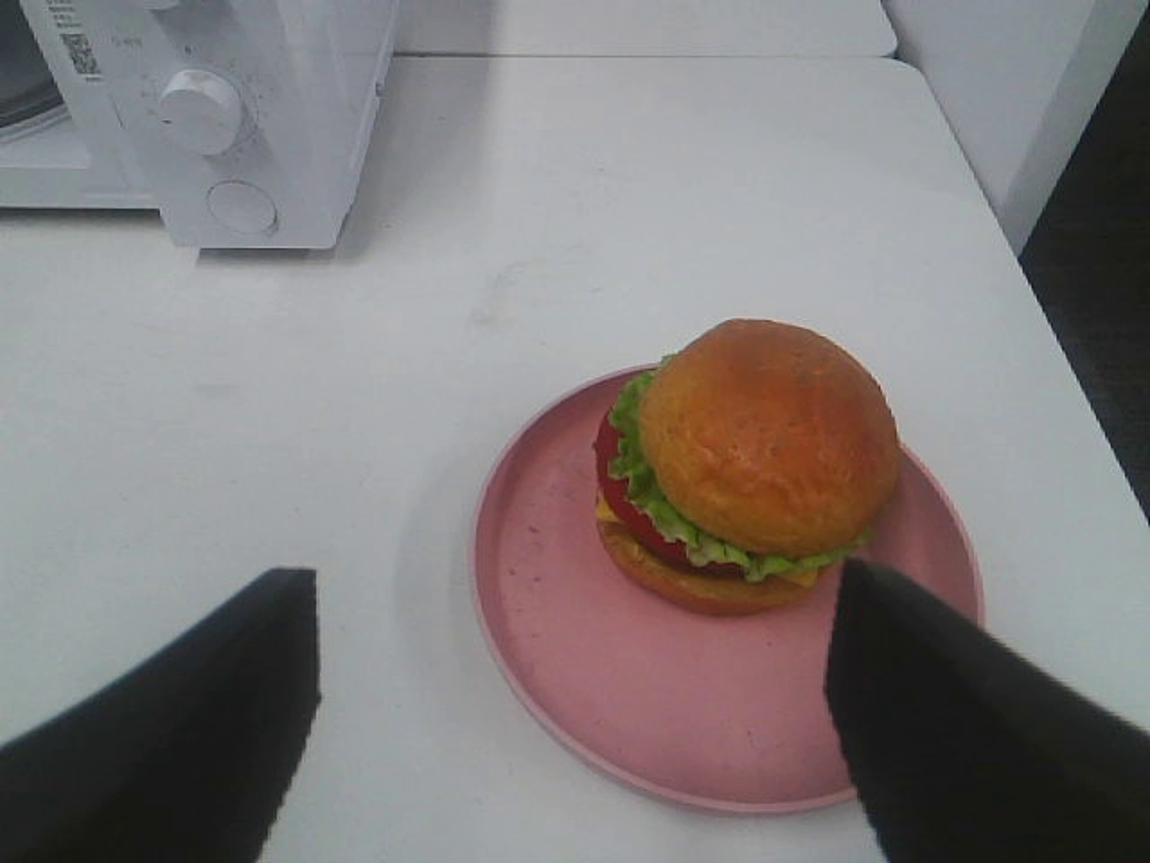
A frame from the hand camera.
(1) which is narrower irl: the burger at (x=748, y=453) or the round button at (x=241, y=205)?
Solution: round button
(2) If the robot picked up the round button at (x=241, y=205) and set it down at the burger at (x=748, y=453), would the object move farther from the camera or closer to the camera?
Solution: closer
(3) Please state whether the burger at (x=748, y=453) is down or up from the microwave at (x=221, y=115) in the image frame.
Solution: down
(4) In which direction, left or right, would the microwave at (x=221, y=115) need to slide to be horizontally centred in this wrist-camera image?
Solution: right
(5) Looking through the camera, how would the round button at (x=241, y=205) have to move, left/right, up/down and forward/back, to end up at the pink plate at (x=696, y=709)? Give it in centimetres. Roughly is fine.
Solution: 23 right, then 23 down, then 14 back
